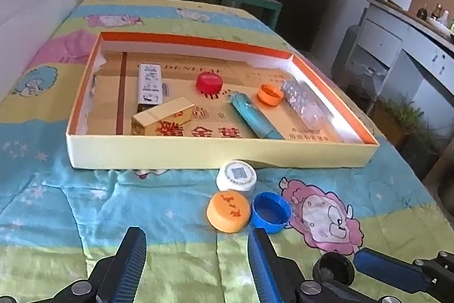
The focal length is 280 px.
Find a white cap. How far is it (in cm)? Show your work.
Position in the image: (237, 176)
Edge pixels: (217, 174), (256, 178)
Size in the image = √((256 − 217)² + (178 − 174)²) = 39 px
True size ≈ 3.0 cm
Distance from the camera = focal length × true size / size in the image = 280 × 3.0 / 39 = 21.5 cm
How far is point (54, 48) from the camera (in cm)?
34.7
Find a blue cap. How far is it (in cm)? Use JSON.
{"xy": [270, 208], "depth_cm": 20.1}
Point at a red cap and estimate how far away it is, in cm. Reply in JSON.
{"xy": [209, 82], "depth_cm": 29.9}
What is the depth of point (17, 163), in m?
0.187
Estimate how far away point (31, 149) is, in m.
0.199
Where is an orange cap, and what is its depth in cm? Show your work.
Position in the image: (227, 210)
Edge pixels: (208, 204), (249, 218)
Size in the image = √((249 − 208)² + (218 − 204)²) = 43 px
True size ≈ 2.9 cm
Distance from the camera = focal length × true size / size in the image = 280 × 2.9 / 43 = 18.9 cm
